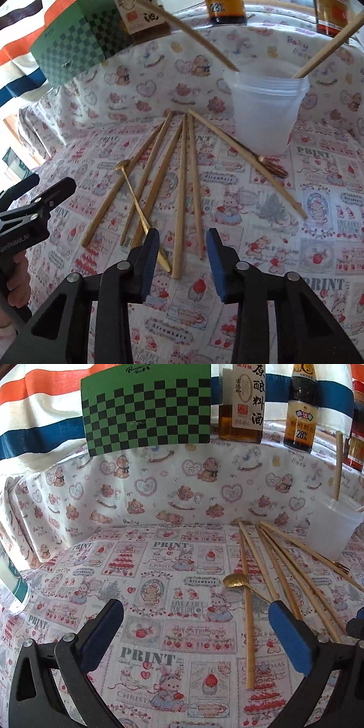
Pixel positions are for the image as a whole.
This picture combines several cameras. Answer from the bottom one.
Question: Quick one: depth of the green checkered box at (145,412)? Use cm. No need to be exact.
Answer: 16 cm.

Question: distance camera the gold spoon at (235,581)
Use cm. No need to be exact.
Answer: 19 cm.

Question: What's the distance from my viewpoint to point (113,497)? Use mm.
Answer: 268 mm.

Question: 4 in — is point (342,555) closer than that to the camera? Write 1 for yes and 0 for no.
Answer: 0

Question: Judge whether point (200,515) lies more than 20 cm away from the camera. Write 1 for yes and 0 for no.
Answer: 1

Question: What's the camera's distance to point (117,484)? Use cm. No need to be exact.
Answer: 25 cm.

